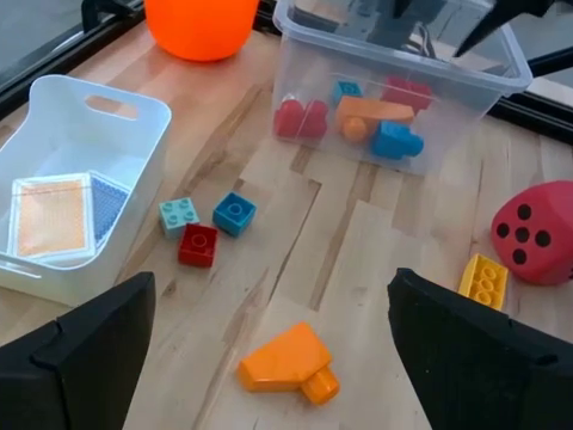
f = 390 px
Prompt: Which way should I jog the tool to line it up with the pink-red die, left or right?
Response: Right.

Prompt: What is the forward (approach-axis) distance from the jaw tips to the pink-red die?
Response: Around 24.2 cm.

